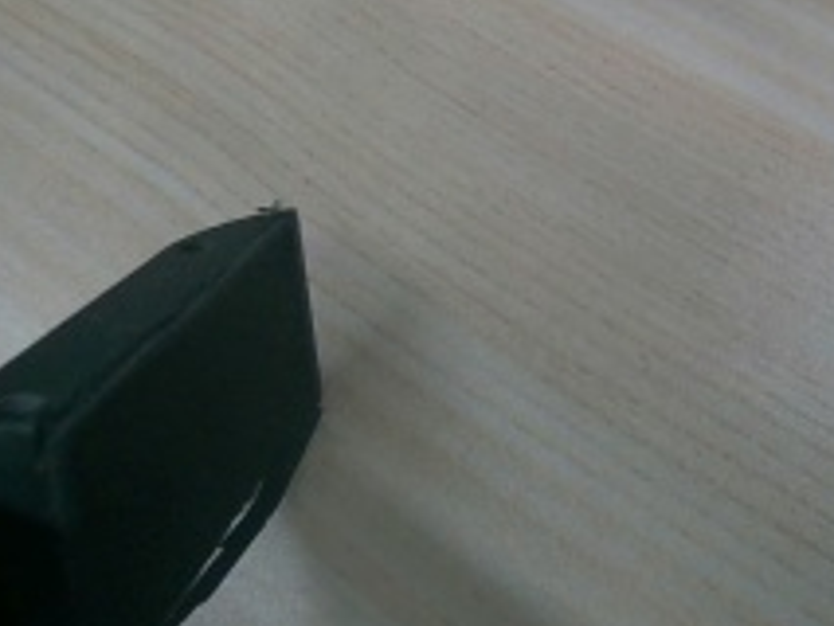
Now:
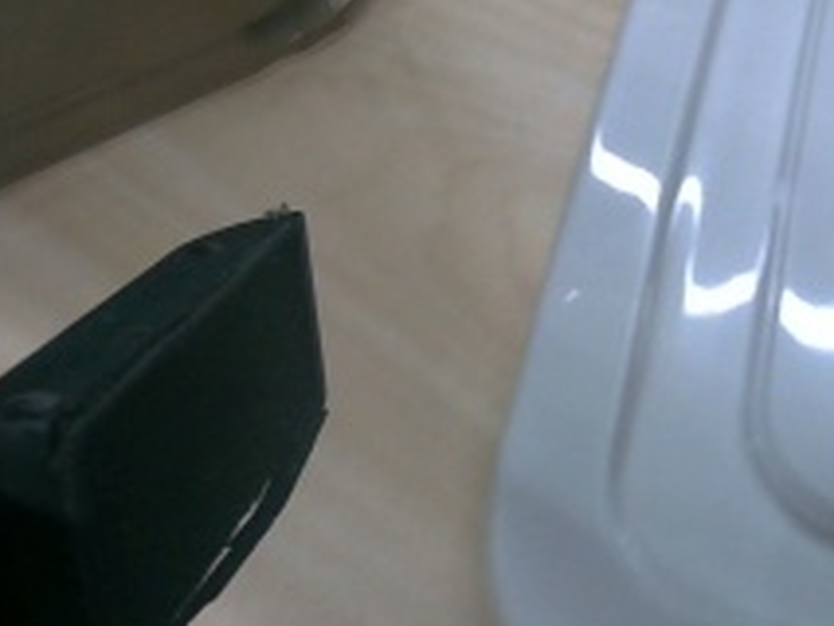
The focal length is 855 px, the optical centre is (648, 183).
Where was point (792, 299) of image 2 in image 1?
out of view
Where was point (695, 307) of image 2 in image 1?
out of view
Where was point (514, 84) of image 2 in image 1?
out of view
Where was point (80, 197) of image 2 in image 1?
out of view
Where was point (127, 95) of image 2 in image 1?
out of view
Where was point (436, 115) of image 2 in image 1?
out of view
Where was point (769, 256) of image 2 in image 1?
out of view
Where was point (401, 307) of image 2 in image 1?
out of view
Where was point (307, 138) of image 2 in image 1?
out of view
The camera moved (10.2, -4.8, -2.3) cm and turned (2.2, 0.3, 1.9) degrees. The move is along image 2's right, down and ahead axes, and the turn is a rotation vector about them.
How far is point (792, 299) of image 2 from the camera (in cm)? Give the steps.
In image 1: out of view, so can't triangulate
Estimated depth ≈ 13.8 cm
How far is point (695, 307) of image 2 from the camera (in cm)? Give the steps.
In image 1: out of view, so can't triangulate
Estimated depth ≈ 13.6 cm
